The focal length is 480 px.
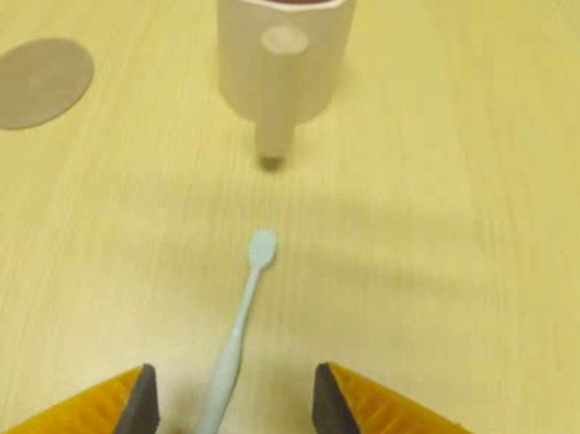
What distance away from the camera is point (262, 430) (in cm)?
19.6

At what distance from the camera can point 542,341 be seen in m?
0.23

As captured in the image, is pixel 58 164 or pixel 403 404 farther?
pixel 58 164

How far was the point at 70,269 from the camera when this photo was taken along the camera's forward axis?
22.0cm

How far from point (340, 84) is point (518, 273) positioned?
181 mm

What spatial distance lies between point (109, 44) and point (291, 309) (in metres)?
0.25

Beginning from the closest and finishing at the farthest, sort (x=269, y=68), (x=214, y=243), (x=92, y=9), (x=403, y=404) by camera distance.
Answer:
(x=403, y=404)
(x=269, y=68)
(x=214, y=243)
(x=92, y=9)

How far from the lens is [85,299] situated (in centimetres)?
21.4

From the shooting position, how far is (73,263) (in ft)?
0.73

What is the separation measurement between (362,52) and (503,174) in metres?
0.14

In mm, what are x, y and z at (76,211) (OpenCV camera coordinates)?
(-116, -2, 236)

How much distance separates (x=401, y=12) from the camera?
35.9cm

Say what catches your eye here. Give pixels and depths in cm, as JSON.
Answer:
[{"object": "cup", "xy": [285, 31], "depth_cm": 19.0}, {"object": "toothbrush", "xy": [221, 372], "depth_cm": 20.2}]

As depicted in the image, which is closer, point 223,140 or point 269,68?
point 269,68

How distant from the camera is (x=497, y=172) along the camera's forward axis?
284mm

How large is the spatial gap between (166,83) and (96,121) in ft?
0.18

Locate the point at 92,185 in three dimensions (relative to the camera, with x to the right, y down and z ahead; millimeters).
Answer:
(-111, -19, 245)

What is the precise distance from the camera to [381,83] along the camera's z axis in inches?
12.23
